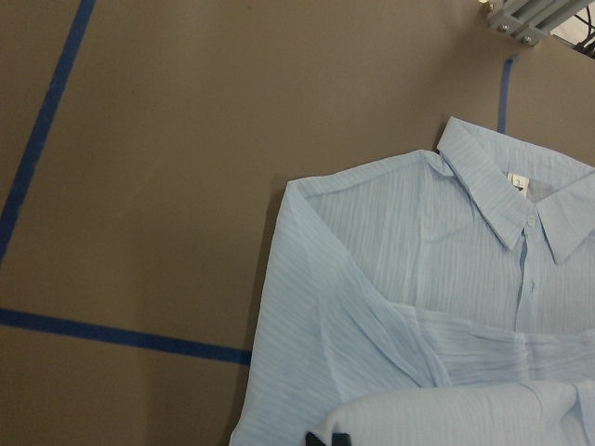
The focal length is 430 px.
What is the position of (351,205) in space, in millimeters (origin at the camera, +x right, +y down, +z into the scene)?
(46, -17, 373)

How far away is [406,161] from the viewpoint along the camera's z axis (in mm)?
400

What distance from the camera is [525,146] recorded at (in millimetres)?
453

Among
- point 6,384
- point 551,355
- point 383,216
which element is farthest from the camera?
point 551,355

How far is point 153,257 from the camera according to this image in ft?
1.018

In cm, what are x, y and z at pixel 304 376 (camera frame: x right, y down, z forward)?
(0.5, 11.5, 32.8)

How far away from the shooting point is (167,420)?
29.3 cm

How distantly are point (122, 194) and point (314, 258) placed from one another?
15.3 centimetres

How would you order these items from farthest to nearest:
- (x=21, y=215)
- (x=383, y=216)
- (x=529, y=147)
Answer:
(x=529, y=147) > (x=383, y=216) > (x=21, y=215)

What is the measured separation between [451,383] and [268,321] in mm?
171

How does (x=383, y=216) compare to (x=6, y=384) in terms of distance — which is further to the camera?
(x=383, y=216)

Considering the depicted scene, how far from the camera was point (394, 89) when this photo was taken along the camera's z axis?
0.412 meters

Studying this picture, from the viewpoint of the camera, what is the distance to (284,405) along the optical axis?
1.046ft

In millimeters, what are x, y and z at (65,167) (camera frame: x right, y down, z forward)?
(-163, -41, 303)

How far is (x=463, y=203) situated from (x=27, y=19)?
1.287 ft

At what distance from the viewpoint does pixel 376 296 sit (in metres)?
0.364

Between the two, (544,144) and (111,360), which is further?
(544,144)

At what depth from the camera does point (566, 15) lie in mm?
436

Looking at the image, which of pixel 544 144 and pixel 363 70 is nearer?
pixel 363 70

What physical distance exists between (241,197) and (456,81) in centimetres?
26.0

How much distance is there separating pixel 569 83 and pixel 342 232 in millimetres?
351

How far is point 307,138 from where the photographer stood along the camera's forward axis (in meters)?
0.371

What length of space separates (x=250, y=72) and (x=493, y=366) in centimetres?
33.4
